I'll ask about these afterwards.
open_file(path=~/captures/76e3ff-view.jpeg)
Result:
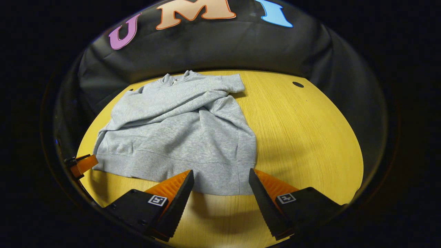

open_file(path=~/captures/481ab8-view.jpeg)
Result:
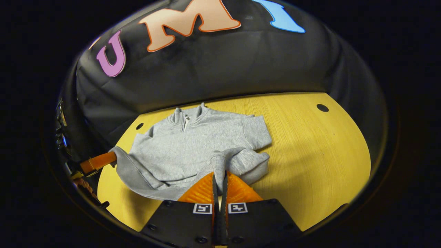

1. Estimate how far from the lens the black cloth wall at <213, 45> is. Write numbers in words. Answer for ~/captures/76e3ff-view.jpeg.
Fourteen inches
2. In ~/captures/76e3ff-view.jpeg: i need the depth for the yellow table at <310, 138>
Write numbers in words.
Seven inches
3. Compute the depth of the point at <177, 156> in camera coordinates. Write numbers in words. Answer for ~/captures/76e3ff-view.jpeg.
Seven inches
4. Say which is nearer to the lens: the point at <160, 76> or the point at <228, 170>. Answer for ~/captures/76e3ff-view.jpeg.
The point at <228, 170>
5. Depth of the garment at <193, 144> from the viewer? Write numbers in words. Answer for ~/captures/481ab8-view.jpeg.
Eleven inches
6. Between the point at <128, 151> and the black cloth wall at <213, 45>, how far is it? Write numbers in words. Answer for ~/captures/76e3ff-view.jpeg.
Twenty-one inches
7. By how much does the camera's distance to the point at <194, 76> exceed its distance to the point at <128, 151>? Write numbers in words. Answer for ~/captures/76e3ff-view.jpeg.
Seven inches
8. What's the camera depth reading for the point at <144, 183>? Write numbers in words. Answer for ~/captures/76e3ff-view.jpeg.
Five inches
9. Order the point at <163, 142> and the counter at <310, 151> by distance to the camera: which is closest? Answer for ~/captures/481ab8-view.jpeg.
The counter at <310, 151>
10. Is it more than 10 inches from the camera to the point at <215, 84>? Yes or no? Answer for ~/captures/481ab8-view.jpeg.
Yes
